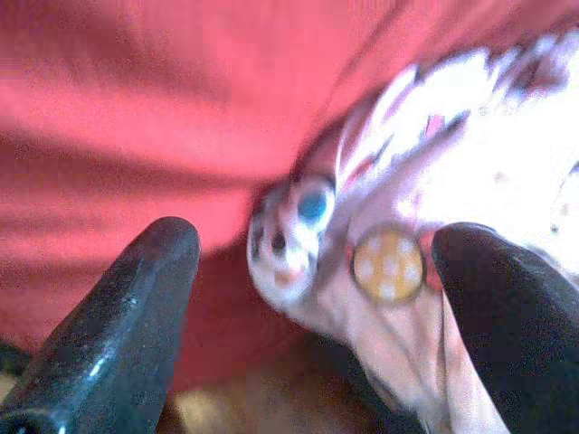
Q: Depth to the point at [346, 294], please.
A: 32.3 cm
Q: Depth to the point at [480, 319], please.
A: 8.2 cm
Q: Depth to the point at [453, 51], please.
A: 36.0 cm
Q: Depth to the point at [171, 237], please.
A: 8.7 cm
Q: Depth to the point at [257, 267], please.
A: 32.1 cm
Q: Depth to the point at [221, 231], please.
A: 29.3 cm
Q: What is the distance between the camera and the point at [420, 91]?
A: 32.7 cm
Q: Kindly provide the distance between the point at [346, 294] and the point at [420, 91].
A: 19.3 cm
